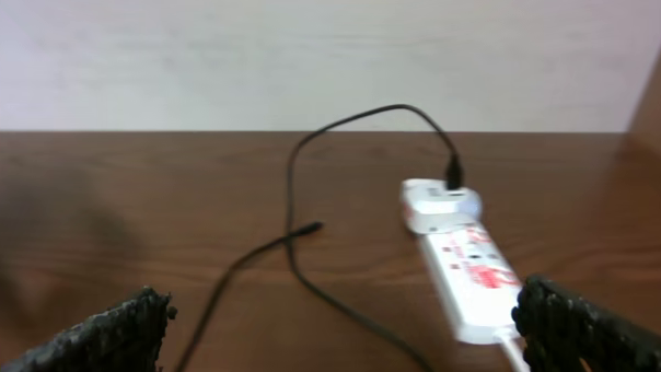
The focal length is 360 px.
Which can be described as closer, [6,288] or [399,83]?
[6,288]

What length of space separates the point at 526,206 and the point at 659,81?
1.145ft

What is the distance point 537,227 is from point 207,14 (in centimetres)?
52.2

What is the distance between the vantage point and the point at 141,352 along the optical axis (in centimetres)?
8.1

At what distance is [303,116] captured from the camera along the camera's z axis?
59.6 cm

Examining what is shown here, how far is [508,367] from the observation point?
0.254 metres

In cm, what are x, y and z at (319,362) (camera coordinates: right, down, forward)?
(-0.8, 12.8, 25.7)

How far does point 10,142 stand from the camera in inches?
22.24

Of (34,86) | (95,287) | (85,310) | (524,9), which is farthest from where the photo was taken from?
(34,86)

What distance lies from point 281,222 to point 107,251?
17.7 cm

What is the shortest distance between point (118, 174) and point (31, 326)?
0.247m

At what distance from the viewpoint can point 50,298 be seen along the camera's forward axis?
302 mm

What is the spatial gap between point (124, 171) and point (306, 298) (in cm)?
34.4

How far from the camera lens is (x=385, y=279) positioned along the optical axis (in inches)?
12.86

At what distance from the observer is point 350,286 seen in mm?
320

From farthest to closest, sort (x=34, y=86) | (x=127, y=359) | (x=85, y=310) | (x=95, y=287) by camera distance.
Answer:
1. (x=34, y=86)
2. (x=95, y=287)
3. (x=85, y=310)
4. (x=127, y=359)

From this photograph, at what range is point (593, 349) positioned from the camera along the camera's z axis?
2.60 inches

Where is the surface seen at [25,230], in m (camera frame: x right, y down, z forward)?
(-0.328, 0.048, 0.379)

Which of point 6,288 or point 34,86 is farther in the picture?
point 34,86

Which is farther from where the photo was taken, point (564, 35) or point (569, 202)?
point (564, 35)

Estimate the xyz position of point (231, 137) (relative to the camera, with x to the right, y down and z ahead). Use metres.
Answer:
(-0.164, -0.081, 0.590)

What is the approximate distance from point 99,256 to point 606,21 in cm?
73.2

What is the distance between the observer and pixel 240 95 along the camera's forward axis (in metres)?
0.577
